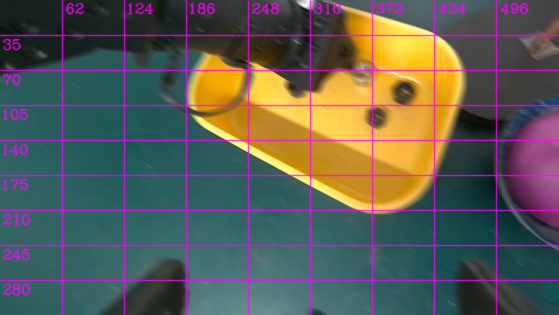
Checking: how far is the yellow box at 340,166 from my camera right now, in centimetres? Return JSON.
{"result_cm": 29.5}
